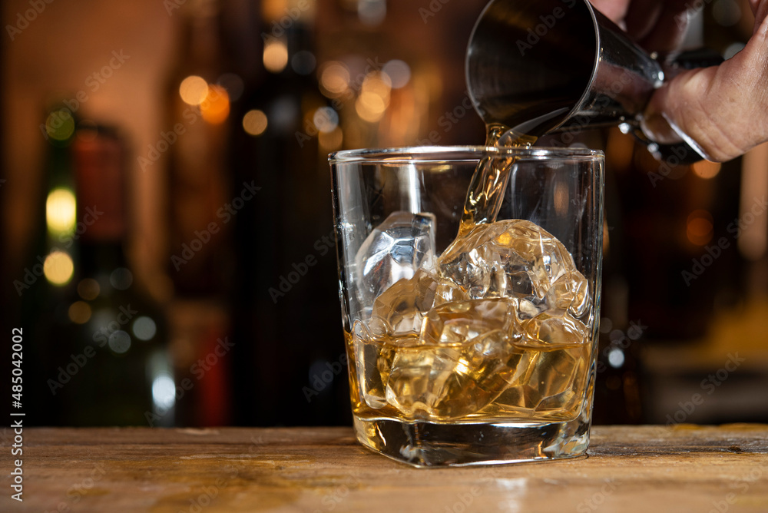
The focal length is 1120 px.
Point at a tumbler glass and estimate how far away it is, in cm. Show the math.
Location: (469, 301)
Endpoints: (458, 147), (481, 462)
Apparent span = √((481 − 458)² + (462 − 147)²) = 316 px
Physical span ≈ 9.5 cm
Depth = focal length × physical span ÷ apparent span = 1120 × 9.5 ÷ 316 = 33.7 cm
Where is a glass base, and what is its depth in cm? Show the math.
Location: (471, 441)
Endpoints: (359, 439), (587, 441)
Apparent span = √((587 − 359)² + (441 − 439)²) = 228 px
Physical span ≈ 6.7 cm
Depth = focal length × physical span ÷ apparent span = 1120 × 6.7 ÷ 228 = 32.9 cm
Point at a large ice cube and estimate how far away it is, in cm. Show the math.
Location: (515, 266)
Endpoints: (448, 248), (586, 286)
Apparent span = √((586 − 448)² + (286 − 248)²) = 143 px
Physical span ≈ 4.3 cm
Depth = focal length × physical span ÷ apparent span = 1120 × 4.3 ÷ 143 = 33.7 cm
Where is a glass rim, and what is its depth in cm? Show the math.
Location: (459, 154)
Endpoints: (328, 157), (602, 152)
Apparent span = √((602 − 328)² + (157 − 152)²) = 274 px
Physical span ≈ 8.3 cm
Depth = focal length × physical span ÷ apparent span = 1120 × 8.3 ÷ 274 = 33.9 cm
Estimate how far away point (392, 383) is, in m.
0.328
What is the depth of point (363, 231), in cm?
35.3
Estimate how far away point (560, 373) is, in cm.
33.1
